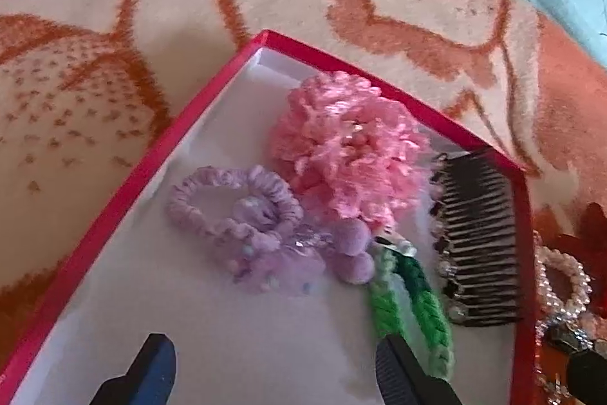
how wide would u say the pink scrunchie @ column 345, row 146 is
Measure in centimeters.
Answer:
8.6 centimeters
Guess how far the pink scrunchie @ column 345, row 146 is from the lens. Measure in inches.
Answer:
7.7 inches
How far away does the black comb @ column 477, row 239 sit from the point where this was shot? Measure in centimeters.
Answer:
20.4 centimeters
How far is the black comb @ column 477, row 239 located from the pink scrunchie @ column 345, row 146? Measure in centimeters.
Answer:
9.2 centimeters
